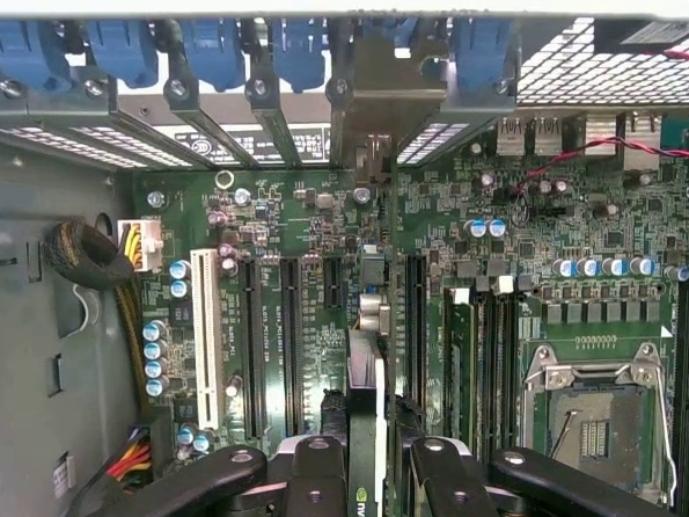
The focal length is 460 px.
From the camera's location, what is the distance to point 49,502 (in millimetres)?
160

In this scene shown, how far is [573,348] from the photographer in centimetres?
23.4

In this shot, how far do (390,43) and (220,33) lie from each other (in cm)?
4.0

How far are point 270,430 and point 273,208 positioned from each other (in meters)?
0.11

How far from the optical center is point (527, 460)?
97 mm

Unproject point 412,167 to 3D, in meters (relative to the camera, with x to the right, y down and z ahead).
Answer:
(0.034, -0.045, 0.225)

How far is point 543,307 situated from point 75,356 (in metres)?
0.22

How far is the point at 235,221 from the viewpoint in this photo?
0.22 m

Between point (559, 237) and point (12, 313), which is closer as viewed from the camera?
point (12, 313)

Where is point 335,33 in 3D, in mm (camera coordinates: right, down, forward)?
(-2, -54, 109)

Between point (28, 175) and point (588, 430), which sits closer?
point (28, 175)

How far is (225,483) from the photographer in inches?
3.46

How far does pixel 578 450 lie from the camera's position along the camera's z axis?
0.773ft

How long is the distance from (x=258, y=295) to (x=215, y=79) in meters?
0.13

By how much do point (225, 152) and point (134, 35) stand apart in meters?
0.08

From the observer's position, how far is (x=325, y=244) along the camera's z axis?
0.743ft

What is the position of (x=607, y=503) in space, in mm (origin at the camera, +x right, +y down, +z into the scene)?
(47, 44, 80)

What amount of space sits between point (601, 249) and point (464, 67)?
167 millimetres

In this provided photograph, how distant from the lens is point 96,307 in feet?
0.60

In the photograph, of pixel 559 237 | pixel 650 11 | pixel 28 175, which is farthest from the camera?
pixel 559 237

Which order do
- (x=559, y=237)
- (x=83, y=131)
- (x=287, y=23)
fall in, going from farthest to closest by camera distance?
(x=559, y=237) > (x=83, y=131) > (x=287, y=23)

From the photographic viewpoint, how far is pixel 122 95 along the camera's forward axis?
116 millimetres

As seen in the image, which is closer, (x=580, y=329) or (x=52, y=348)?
(x=52, y=348)
